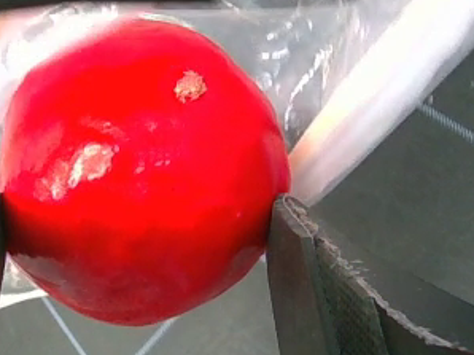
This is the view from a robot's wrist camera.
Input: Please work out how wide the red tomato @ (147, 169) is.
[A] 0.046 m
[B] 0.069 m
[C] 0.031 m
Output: B
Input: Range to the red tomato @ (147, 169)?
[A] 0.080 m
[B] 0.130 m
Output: B
